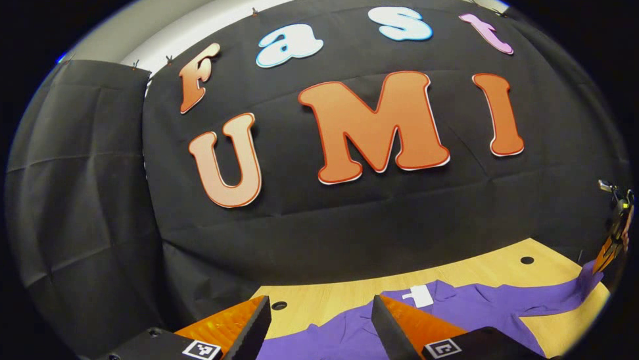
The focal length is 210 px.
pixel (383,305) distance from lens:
11.9cm.
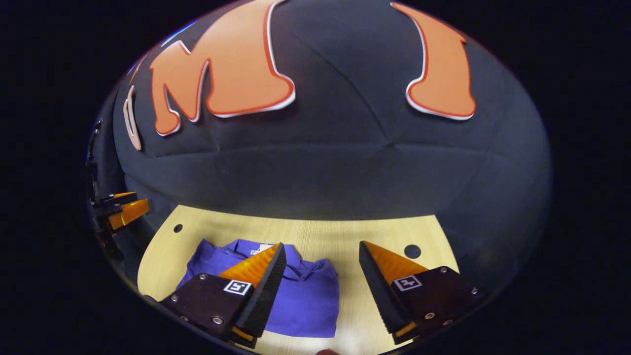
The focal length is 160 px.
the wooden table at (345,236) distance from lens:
40.8cm.
